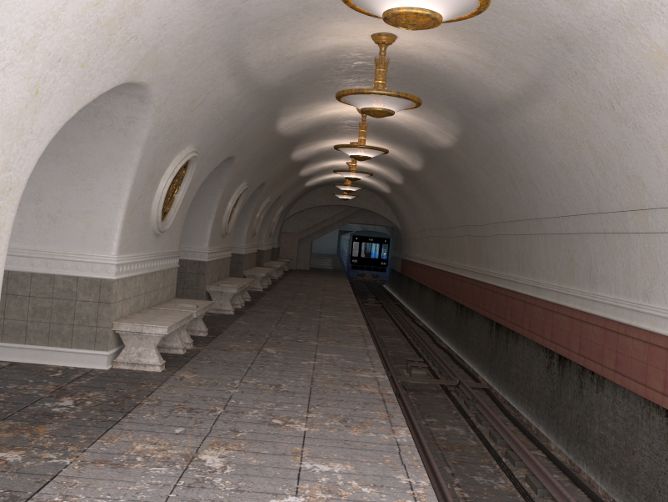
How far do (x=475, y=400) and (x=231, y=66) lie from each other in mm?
7144

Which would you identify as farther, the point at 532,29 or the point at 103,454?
the point at 532,29

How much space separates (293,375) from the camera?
28.2ft

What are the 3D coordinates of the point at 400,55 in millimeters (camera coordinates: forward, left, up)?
(9286, -841, 2480)

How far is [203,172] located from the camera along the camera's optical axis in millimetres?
11232

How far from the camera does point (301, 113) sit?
42.3ft

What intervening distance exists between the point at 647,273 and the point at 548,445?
3.86 metres

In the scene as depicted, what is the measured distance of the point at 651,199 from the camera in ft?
23.4

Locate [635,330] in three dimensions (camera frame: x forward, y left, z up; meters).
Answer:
(7.81, -3.18, -0.84)

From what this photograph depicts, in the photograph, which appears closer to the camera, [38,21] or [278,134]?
[38,21]

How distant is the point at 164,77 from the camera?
6866 mm

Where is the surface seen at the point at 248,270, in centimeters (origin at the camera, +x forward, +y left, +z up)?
(2068, 238, -54)

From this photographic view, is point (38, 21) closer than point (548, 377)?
Yes

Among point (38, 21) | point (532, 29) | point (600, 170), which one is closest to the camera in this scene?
point (38, 21)

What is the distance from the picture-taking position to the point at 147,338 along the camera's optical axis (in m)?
8.18

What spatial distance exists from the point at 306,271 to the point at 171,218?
23.5 meters

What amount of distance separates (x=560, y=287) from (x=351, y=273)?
27.0 metres

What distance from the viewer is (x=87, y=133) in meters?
7.59

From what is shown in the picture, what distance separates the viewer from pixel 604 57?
6364 mm

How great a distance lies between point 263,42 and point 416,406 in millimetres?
7326

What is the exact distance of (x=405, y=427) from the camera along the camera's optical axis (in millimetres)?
6640

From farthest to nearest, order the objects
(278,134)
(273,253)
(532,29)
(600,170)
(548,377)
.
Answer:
(273,253), (278,134), (548,377), (600,170), (532,29)

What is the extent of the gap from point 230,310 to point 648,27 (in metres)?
10.1
